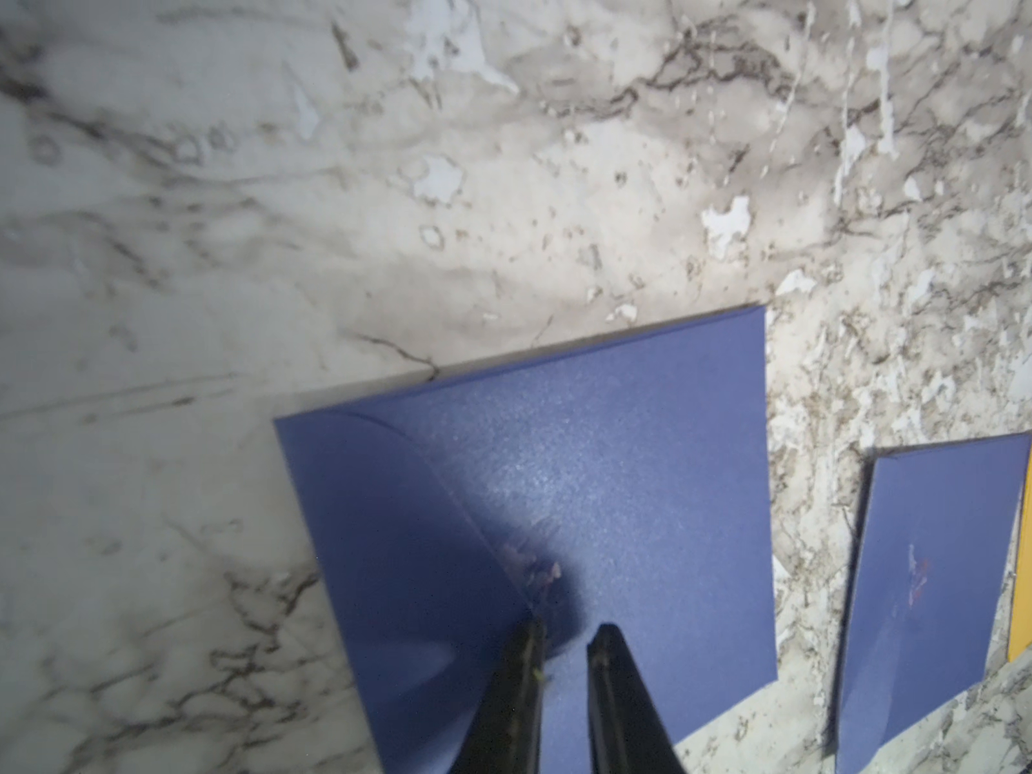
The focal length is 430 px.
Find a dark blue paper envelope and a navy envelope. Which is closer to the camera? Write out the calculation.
Dark blue paper envelope: at (946, 493), depth: about 15.9 cm
Navy envelope: at (559, 487), depth: about 9.5 cm
Depths: 9.5 < 15.9
Answer: navy envelope
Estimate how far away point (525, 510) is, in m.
0.092
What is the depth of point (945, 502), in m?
0.160
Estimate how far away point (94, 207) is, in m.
0.062
